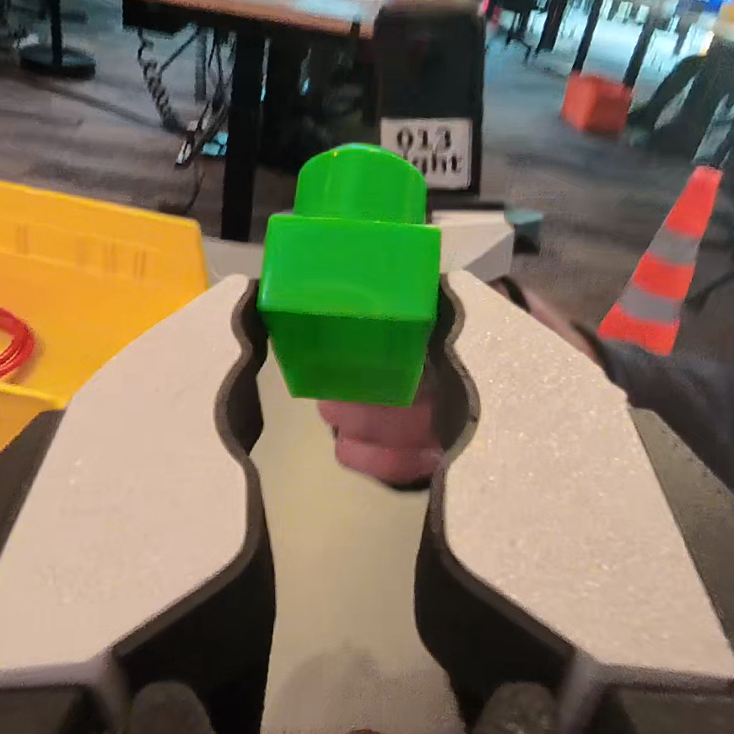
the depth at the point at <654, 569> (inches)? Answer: 2.9in
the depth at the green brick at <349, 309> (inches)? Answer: 4.6in
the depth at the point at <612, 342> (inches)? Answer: 14.4in
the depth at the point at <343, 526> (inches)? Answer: 16.5in
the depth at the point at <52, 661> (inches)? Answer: 2.5in
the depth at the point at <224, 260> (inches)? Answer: 26.0in
